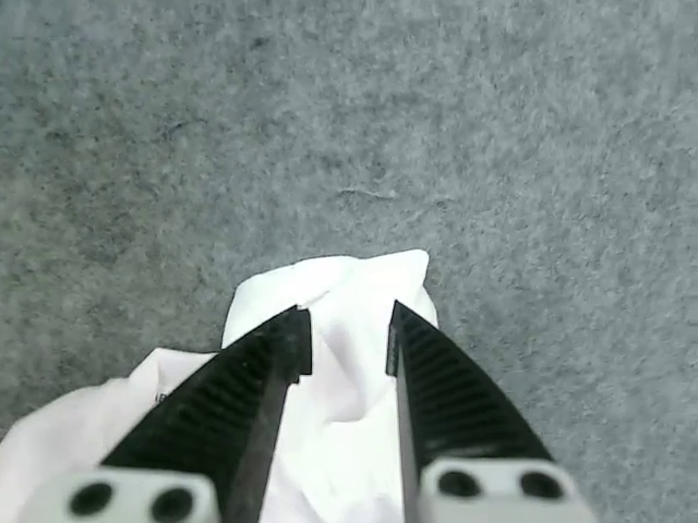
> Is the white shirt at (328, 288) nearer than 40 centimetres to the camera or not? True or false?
true
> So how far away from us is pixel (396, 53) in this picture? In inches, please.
Depth: 7.5 inches.
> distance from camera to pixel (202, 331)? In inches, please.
That's 8.0 inches.
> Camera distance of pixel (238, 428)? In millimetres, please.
90 millimetres.
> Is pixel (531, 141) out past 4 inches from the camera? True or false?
true
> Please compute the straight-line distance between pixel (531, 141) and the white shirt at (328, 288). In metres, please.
About 0.104 metres apart.
